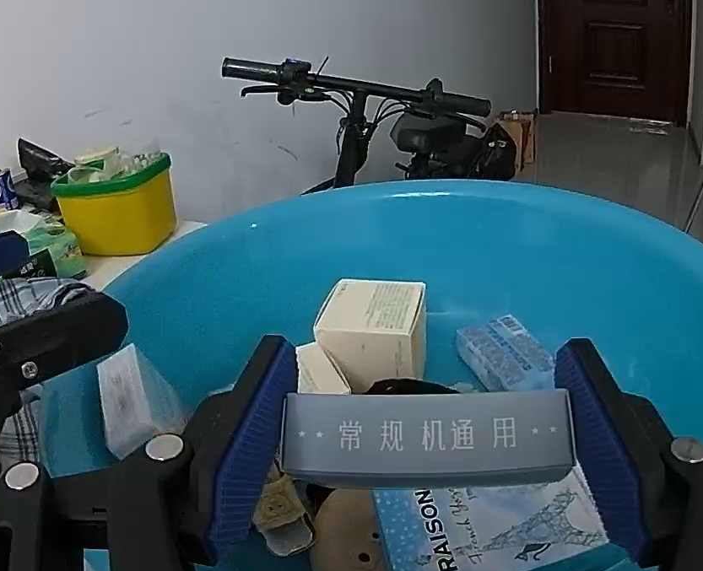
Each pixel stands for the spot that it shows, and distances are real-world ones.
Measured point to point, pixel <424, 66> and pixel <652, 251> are 186.7 centimeters apart.
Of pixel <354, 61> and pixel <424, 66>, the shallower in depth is pixel <354, 61>.
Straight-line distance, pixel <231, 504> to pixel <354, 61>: 158.3 centimeters.
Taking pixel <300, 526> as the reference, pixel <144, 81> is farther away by 67.3 centimeters.
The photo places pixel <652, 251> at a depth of 25.9 centimeters.
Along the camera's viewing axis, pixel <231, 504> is 7.7 centimeters out.
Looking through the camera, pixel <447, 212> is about 36.2 centimeters away.
